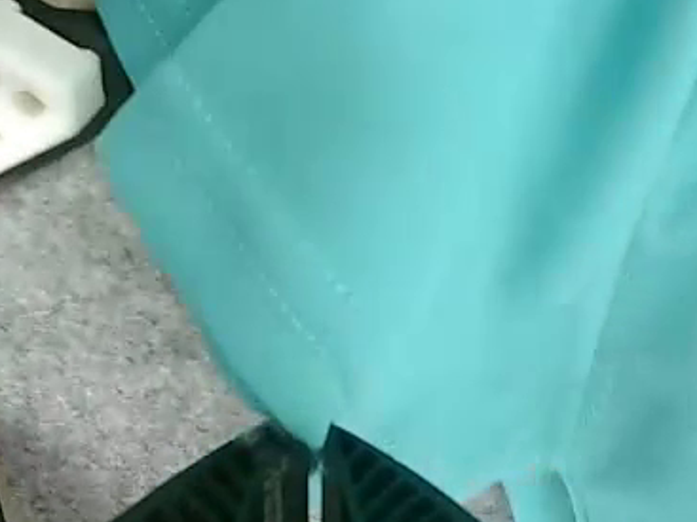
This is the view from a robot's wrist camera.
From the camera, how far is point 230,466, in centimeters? about 12 centimeters
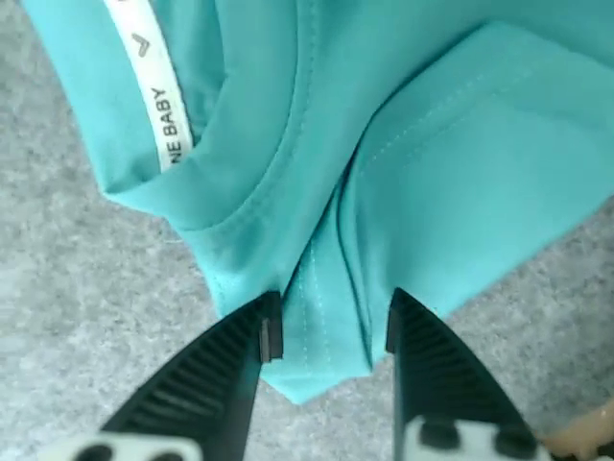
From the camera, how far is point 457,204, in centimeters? about 13 centimeters
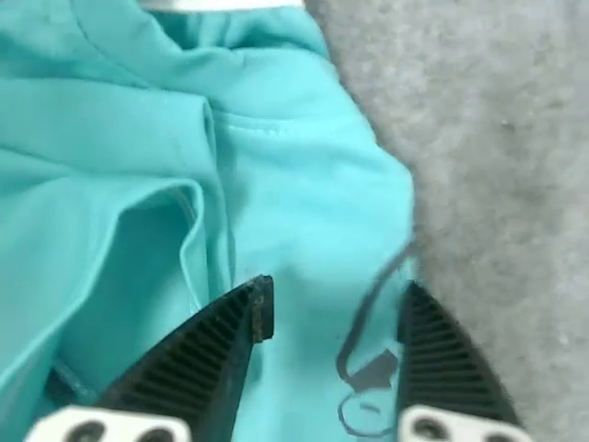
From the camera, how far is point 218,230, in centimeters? about 14 centimeters
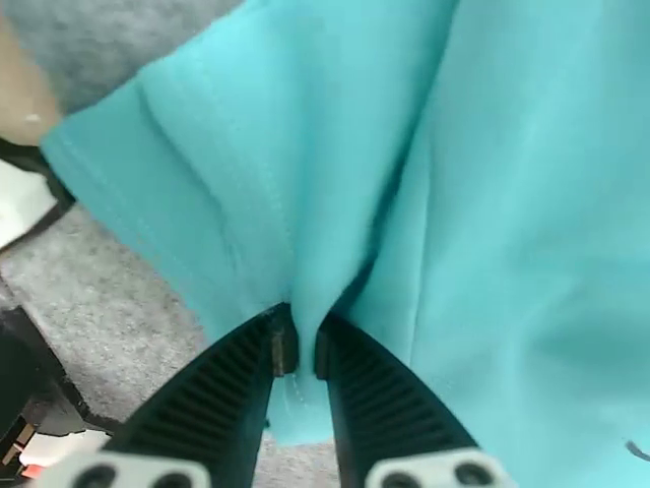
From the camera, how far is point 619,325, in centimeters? about 13 centimeters
